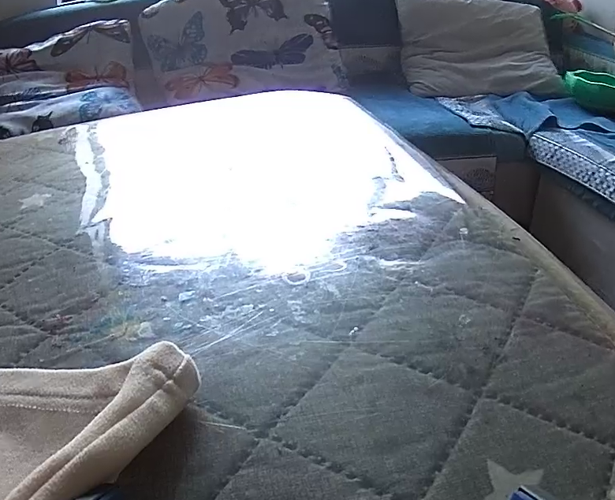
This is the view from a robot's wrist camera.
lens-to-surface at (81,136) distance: 18 in.
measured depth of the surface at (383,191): 13 in.
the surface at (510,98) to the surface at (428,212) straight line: 65 in.
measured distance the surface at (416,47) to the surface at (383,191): 70 in.
